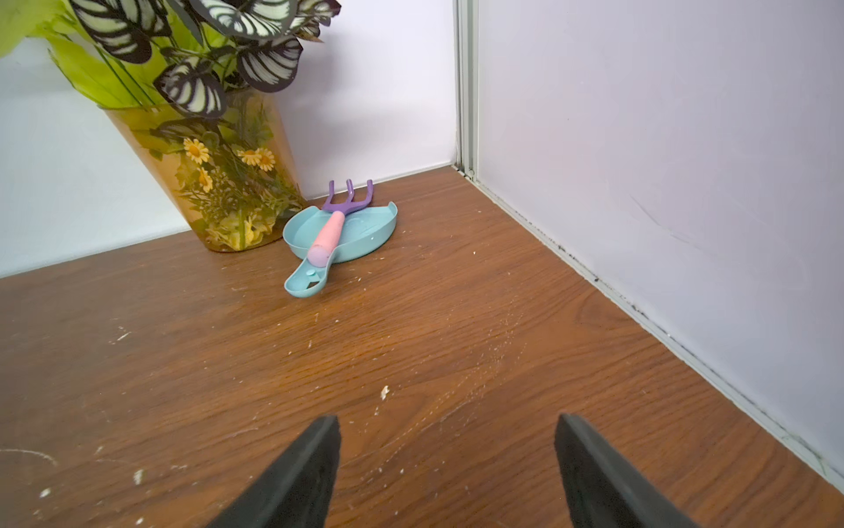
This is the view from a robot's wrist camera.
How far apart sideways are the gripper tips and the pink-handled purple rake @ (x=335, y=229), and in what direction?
left by 13.0 centimeters

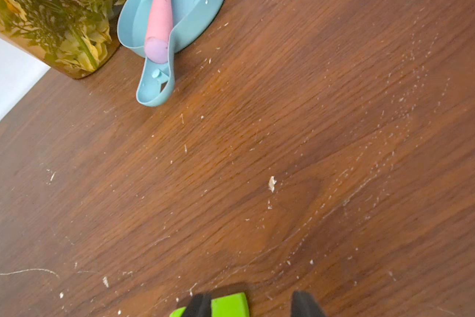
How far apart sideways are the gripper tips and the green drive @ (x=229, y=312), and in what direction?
left by 0.8 centimeters

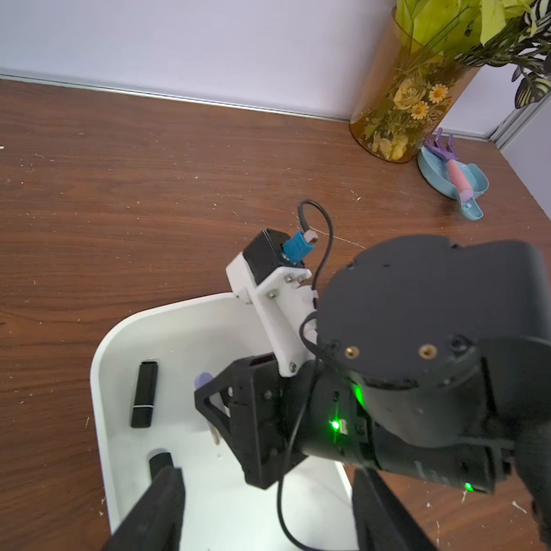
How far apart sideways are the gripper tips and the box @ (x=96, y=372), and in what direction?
left by 12.7 centimeters

